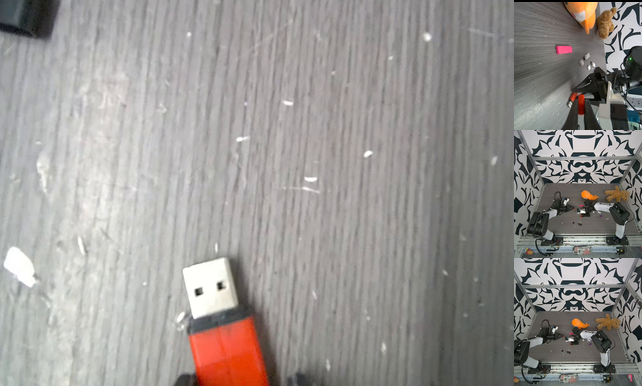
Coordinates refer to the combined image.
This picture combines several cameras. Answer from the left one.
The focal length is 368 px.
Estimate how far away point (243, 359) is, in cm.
9.1
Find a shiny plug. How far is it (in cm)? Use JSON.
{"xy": [212, 285], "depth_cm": 9.7}
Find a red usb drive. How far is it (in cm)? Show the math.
Pixel: (232, 360)
Endpoints: (199, 385), (267, 370)
Size in pixels = sqrt((267 - 199)^2 + (385 - 370)^2) = 70 px
Physical size: about 1.7 cm
Distance = focal length * physical size / size in pixels = 368 * 1.7 / 70 = 8.9 cm
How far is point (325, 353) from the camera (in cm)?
9.7
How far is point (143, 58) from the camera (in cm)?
10.9
